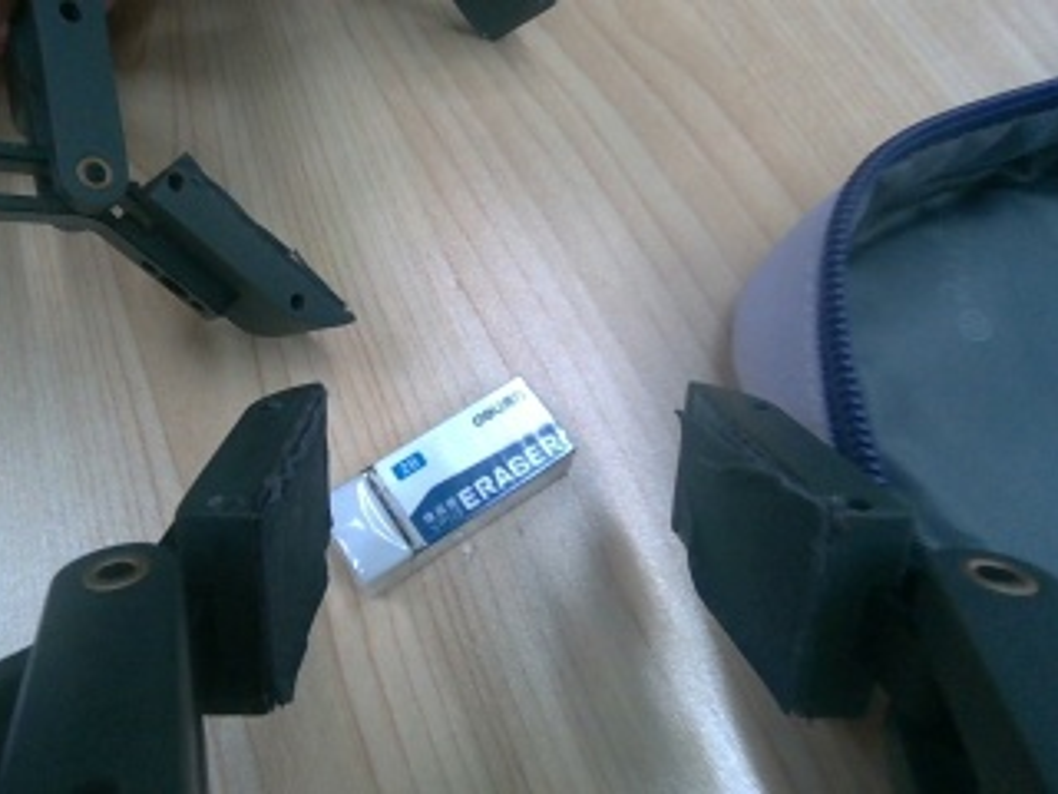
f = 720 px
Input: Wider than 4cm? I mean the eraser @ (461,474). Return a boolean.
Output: False
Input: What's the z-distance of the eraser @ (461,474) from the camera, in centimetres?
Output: It's roughly 12.2cm from the lens.
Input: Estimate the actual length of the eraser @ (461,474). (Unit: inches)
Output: My estimate is 1.7in.
